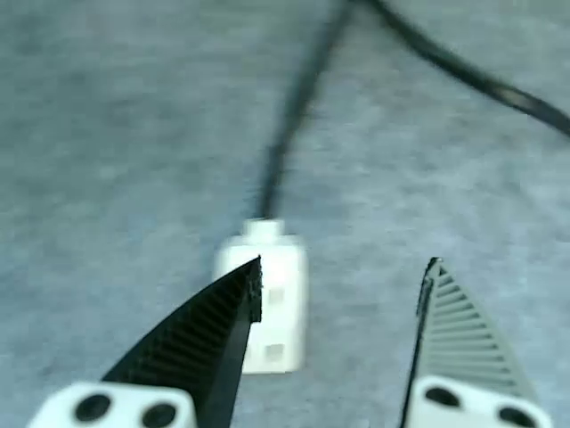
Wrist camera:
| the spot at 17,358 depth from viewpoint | 18.0 cm. |
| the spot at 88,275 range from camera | 16.7 cm. |
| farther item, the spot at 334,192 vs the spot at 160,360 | The spot at 334,192. |
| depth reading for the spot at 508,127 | 14.3 cm. |
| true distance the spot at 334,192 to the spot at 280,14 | 6.5 cm. |
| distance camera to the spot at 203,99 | 14.6 cm. |
